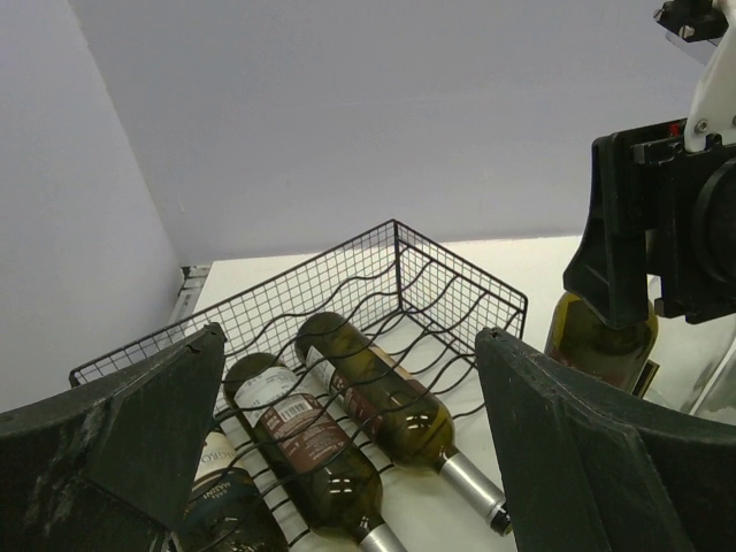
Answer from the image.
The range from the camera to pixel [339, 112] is 63.4 cm.
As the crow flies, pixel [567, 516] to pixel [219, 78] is 65.2 cm.
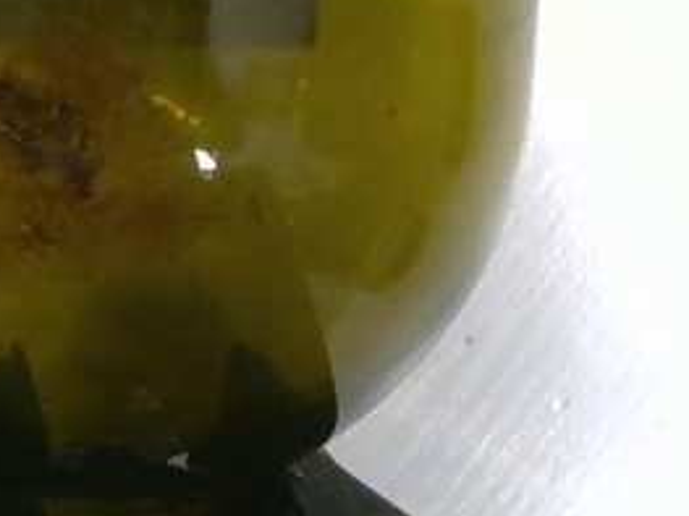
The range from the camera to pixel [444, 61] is 8.4 cm.
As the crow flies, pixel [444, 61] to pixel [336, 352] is 2.5 cm.
